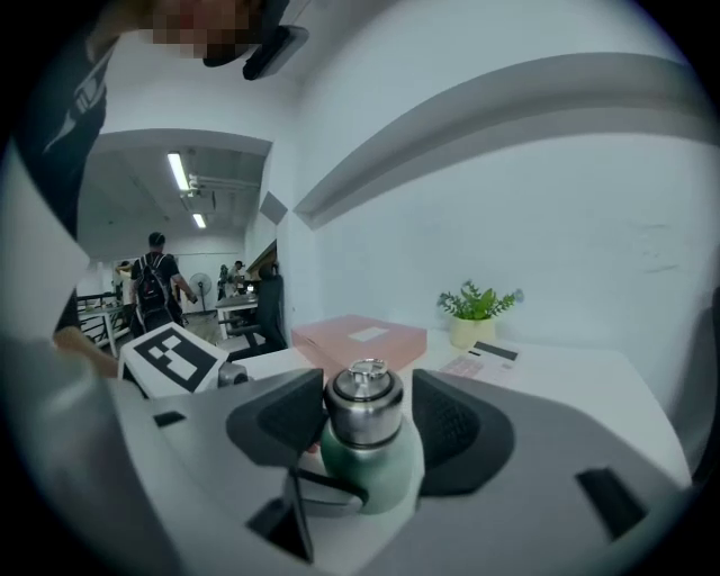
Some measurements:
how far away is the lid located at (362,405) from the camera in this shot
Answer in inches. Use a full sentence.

The range from the camera to the lid located at (362,405) is 3.3 inches.

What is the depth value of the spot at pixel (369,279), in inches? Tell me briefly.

The spot at pixel (369,279) sits 32.2 inches from the camera.

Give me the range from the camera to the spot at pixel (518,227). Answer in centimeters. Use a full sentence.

The distance between the lens and the spot at pixel (518,227) is 35.9 centimeters.

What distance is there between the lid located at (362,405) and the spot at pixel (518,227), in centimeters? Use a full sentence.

As the crow flies, the lid located at (362,405) to the spot at pixel (518,227) is 55.1 centimeters.

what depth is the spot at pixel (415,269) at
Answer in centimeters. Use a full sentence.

The distance between the lens and the spot at pixel (415,269) is 62.6 centimeters.

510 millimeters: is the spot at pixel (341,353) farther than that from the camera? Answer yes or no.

No.

